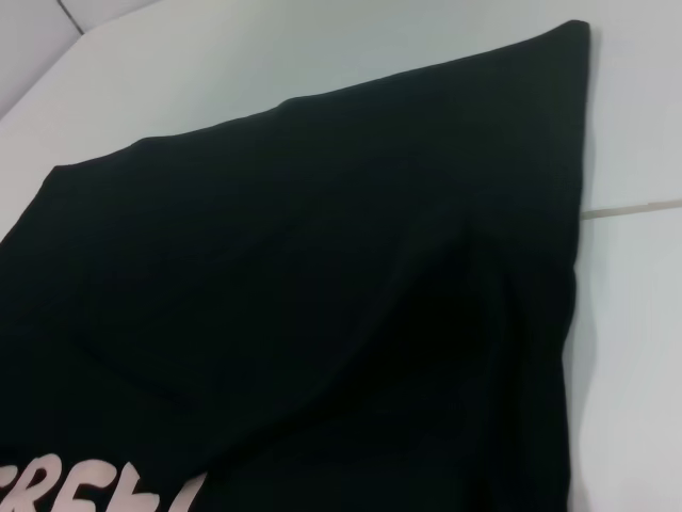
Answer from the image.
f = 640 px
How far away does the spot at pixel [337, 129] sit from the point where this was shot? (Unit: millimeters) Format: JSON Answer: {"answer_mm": 498}
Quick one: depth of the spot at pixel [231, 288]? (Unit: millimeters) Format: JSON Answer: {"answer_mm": 414}
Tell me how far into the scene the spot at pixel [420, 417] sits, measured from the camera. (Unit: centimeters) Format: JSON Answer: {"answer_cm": 28.7}
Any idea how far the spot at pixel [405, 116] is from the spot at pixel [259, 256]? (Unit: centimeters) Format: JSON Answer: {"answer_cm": 14.8}
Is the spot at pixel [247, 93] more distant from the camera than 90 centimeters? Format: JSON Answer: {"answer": false}
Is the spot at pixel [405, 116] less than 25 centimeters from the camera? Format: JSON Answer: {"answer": false}
